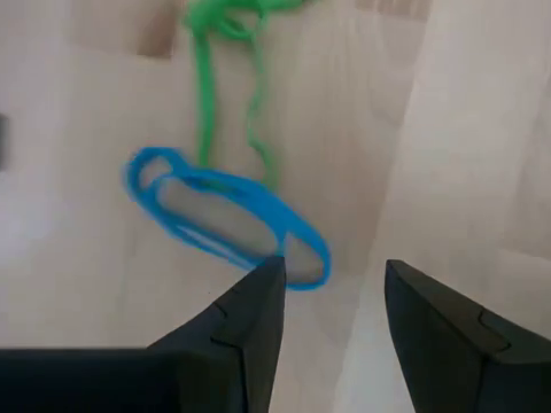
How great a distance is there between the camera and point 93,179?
0.535 feet

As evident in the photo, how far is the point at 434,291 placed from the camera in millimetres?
81

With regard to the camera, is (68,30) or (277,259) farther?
(68,30)

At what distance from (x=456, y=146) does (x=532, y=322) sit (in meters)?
0.074

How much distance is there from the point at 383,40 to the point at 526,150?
66mm

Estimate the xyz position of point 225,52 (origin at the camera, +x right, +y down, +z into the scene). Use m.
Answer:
(-0.019, -0.060, 0.146)

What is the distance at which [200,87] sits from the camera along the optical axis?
0.149m

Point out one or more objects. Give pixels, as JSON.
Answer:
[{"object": "blue band", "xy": [227, 218]}, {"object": "green band", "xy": [227, 69]}]

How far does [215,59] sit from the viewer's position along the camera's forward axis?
5.80 inches

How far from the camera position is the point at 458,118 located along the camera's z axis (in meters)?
0.133

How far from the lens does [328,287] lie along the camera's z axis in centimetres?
14.9

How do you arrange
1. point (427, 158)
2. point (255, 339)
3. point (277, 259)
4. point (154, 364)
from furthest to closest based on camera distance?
point (427, 158)
point (277, 259)
point (255, 339)
point (154, 364)

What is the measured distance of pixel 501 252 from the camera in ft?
0.442

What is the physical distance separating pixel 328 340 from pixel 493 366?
0.102 metres

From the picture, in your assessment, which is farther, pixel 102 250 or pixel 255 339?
pixel 102 250

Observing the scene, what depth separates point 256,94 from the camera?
146 millimetres

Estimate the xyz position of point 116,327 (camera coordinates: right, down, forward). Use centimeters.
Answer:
(-7.0, 5.4, 16.8)

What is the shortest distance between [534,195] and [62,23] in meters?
0.198
